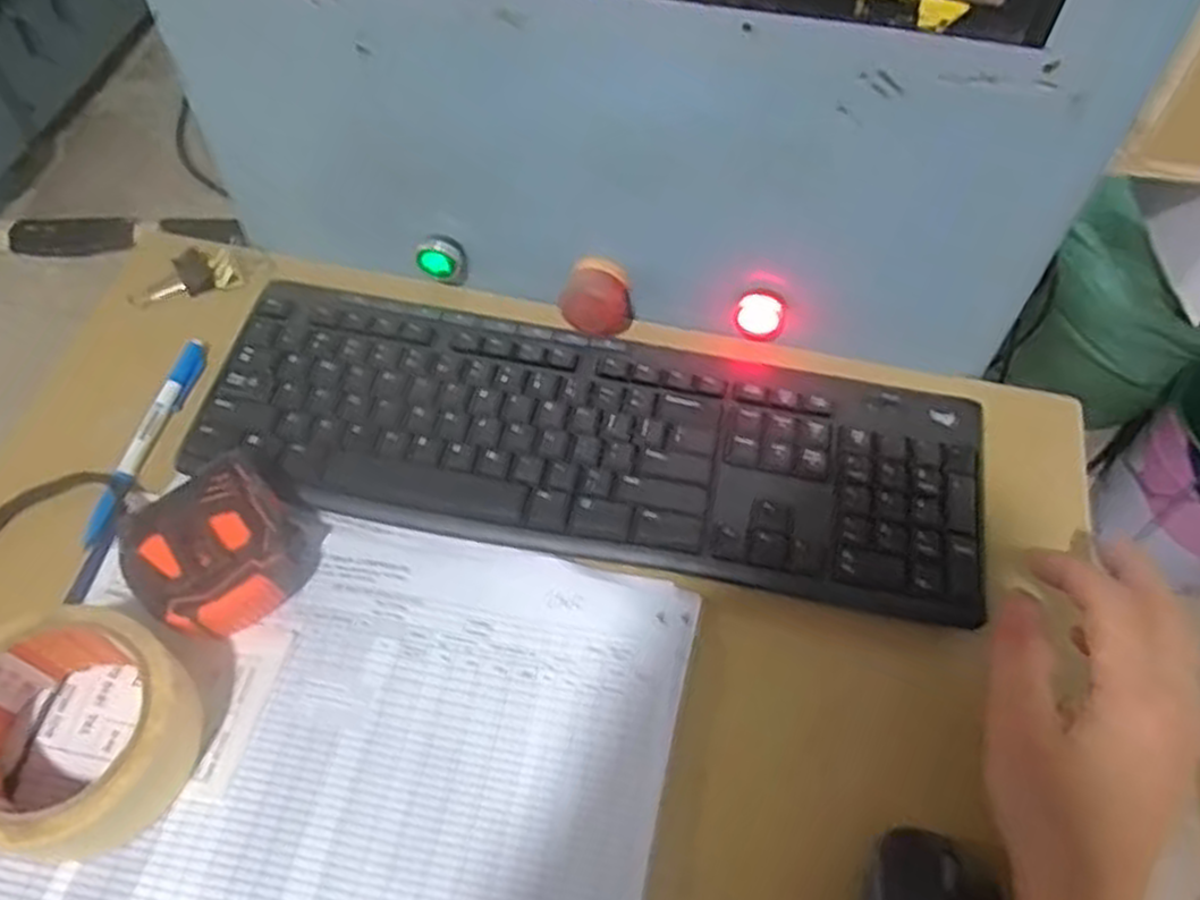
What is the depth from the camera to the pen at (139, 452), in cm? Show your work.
Edges: (202, 342), (85, 549)
Actual size parallel to the image plane ≈ 13.4 cm
Size in the image = √((202 - 85)² + (549 - 342)²) = 238 px
Focal length ≈ 890 px
Distance from the camera = focal length × actual size / size in the image = 890 × 13.4 / 238 = 50.1 cm
